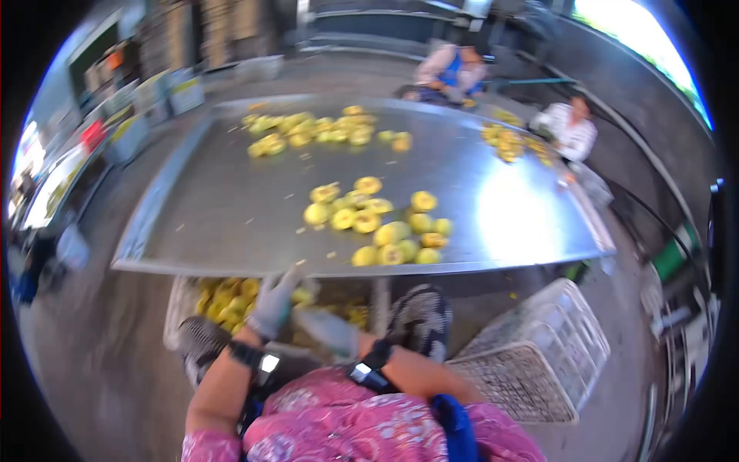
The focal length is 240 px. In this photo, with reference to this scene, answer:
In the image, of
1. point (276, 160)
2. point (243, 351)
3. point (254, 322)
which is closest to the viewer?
point (243, 351)

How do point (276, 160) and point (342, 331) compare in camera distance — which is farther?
point (276, 160)

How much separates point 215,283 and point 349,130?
79.5 cm

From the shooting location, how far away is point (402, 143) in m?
0.944

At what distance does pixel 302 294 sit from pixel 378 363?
0.173m

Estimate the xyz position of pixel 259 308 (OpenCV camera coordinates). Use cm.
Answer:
(-18.1, 11.6, 35.6)

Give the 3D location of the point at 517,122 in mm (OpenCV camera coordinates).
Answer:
(1201, -937, 1438)

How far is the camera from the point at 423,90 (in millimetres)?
1249

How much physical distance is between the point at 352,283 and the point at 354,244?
32.1 cm

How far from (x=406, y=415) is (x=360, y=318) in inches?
26.22

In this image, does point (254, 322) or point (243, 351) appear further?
point (254, 322)

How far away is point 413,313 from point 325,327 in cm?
18.7

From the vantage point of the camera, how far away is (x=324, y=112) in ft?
3.676

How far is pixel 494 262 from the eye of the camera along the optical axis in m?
0.665

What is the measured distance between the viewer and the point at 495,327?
2.426ft

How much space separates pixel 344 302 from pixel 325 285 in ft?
0.349

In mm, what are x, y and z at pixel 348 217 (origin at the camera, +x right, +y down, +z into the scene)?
(-49, -58, 621)

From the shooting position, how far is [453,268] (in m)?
0.613

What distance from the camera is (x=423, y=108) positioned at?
1.518 m

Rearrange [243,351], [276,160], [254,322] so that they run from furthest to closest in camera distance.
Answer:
[276,160], [254,322], [243,351]

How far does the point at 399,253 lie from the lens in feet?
1.913

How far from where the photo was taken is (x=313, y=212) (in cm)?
65.0
